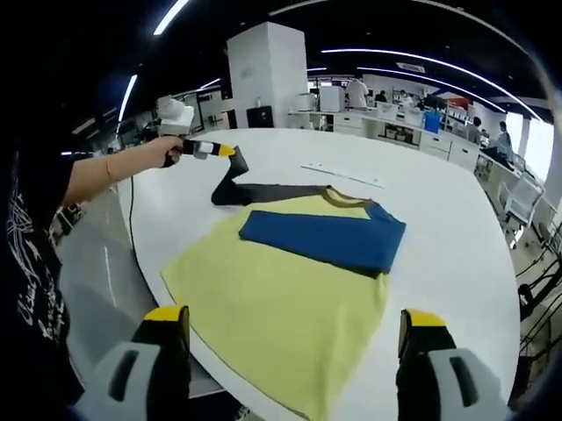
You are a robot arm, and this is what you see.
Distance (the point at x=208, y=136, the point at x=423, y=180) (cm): 171.4
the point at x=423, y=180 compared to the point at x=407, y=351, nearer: point at x=407, y=351
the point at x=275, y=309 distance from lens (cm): 23.7
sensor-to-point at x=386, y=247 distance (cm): 29.0
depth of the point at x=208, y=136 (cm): 148.3
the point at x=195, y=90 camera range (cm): 436.5
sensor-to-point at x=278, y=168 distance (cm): 62.3
